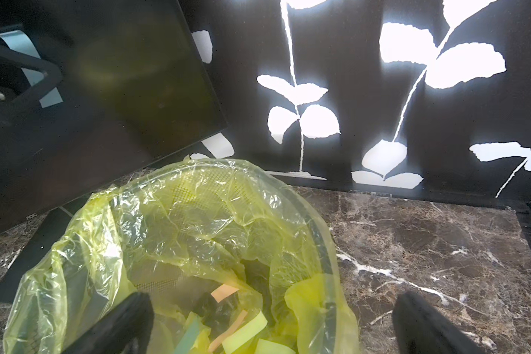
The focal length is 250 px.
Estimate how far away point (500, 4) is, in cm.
29.2
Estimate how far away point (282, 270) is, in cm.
29.7
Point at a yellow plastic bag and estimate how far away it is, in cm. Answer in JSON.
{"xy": [206, 224], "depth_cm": 32.0}
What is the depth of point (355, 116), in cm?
45.0
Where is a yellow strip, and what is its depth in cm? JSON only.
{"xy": [249, 330], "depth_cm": 35.8}
